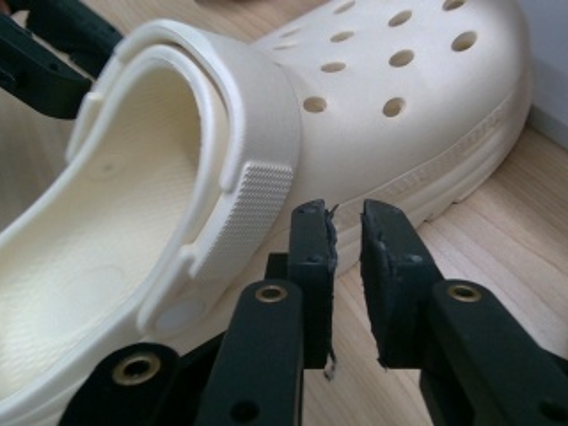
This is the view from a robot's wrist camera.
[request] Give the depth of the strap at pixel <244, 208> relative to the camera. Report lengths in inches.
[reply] about 4.0 in
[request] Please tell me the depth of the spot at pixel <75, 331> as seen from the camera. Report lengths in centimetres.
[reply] about 16.2 cm
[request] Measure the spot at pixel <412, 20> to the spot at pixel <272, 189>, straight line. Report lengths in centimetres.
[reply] about 8.8 cm
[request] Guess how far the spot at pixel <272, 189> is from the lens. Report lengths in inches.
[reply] about 4.1 in
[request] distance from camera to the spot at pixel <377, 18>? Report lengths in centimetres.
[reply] about 14.3 cm
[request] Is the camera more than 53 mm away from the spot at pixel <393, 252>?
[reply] yes
